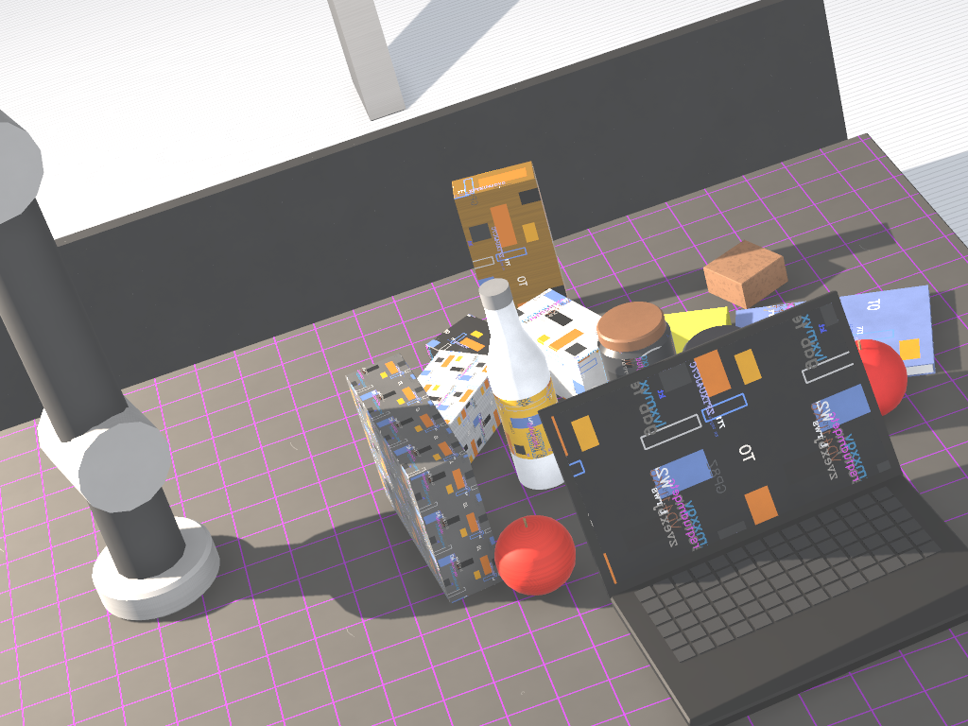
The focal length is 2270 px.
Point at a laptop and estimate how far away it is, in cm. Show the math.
Position in the image: (756, 515)
Edge pixels: (691, 348), (833, 678)
Size in the image = sqrt((833 - 691)^2 + (678 - 348)^2) = 359 px
Real size ≈ 34.2 cm
Depth = focal length * real size / size in the image = 2270 * 34.2 / 359 = 216.3 cm
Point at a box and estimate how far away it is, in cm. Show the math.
Position in the image: (509, 231)
Edge pixels: (490, 171), (526, 303)
Size in the image = sqrt((526 - 490)^2 + (303 - 171)^2) = 137 px
Real size ≈ 15.8 cm
Depth = focal length * real size / size in the image = 2270 * 15.8 / 137 = 261.8 cm
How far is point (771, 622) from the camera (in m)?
2.04
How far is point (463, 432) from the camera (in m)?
2.35
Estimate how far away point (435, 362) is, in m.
2.42
